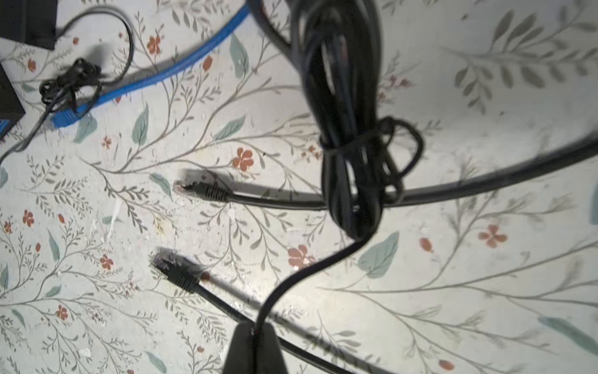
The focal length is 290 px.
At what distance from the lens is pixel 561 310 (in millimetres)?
178

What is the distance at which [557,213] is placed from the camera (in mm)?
171

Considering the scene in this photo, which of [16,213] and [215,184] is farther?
[16,213]

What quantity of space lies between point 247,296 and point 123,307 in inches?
4.96

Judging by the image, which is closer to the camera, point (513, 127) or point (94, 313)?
point (513, 127)

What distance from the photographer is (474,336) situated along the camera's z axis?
189 mm

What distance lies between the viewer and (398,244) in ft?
0.621

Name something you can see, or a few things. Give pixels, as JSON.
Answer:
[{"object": "thin cord", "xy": [347, 101]}]

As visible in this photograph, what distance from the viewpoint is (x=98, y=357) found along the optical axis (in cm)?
26.2

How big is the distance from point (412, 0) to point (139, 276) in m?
0.271

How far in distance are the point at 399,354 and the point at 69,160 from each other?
298 millimetres

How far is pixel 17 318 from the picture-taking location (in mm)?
283

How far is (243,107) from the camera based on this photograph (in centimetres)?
19.4

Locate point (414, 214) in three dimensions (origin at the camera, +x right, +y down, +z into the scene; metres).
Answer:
(0.067, 0.015, 0.184)

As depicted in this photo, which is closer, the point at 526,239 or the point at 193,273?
the point at 526,239

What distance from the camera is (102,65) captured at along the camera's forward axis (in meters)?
0.211

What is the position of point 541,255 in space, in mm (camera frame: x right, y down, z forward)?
(126, 33, 176)

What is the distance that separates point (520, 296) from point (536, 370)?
0.040m
